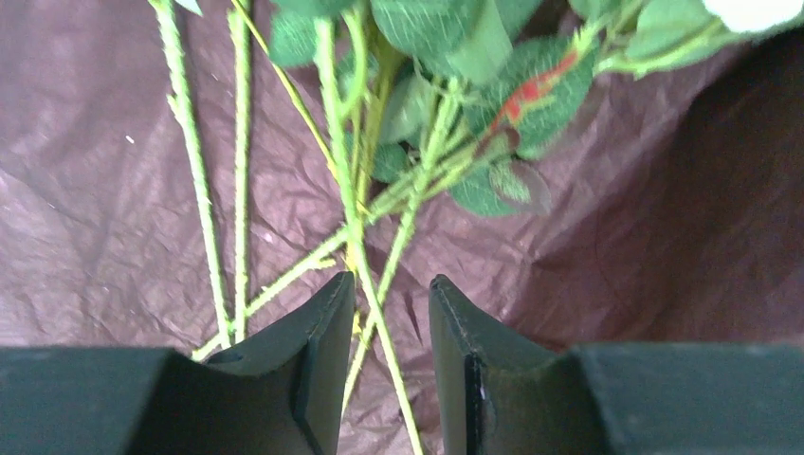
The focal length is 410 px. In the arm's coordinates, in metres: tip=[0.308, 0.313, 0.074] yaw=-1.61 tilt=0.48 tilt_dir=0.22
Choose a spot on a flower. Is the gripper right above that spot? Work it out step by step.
Flower: pixel (749, 21)
Spot straight below the gripper: (403, 230)
Offset right in the picture ≈ 0.101 m
Offset up in the picture ≈ 0.085 m
Picture right, in the arm's axes = (cos(yaw), sin(yaw)) = (cos(-1.61), sin(-1.61)) = (-0.039, -0.999)
Picture up, in the arm's axes = (-sin(yaw), cos(yaw)) = (0.999, -0.039)
Move = offset right * picture right + offset up * picture up = 0.101 * (-0.039, -0.999) + 0.085 * (0.999, -0.039) = (0.081, -0.104) m
Target = tip + move = (0.308, 0.313) + (0.081, -0.104) = (0.389, 0.209) m
Length of the move = sqrt(0.081^2 + (-0.104)^2) = 0.132 m
Lined up (within 0.02 m)? 0.132 >= 0.02, so no
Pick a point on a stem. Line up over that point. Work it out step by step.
Stem: pixel (179, 101)
Spot straight below the gripper: (403, 230)
Offset right in the picture ≈ -0.097 m
Offset up in the picture ≈ 0.057 m
Picture right, in the arm's axes = (cos(yaw), sin(yaw)) = (cos(-1.61), sin(-1.61)) = (-0.039, -0.999)
Picture up, in the arm's axes = (-sin(yaw), cos(yaw)) = (0.999, -0.039)
Move = offset right * picture right + offset up * picture up = -0.097 * (-0.039, -0.999) + 0.057 * (0.999, -0.039) = (0.061, 0.095) m
Target = tip + move = (0.308, 0.313) + (0.061, 0.095) = (0.369, 0.408) m
Length of the move = sqrt(0.061^2 + 0.095^2) = 0.113 m
Lined up already (within 0.02 m)? 0.113 >= 0.02, so no
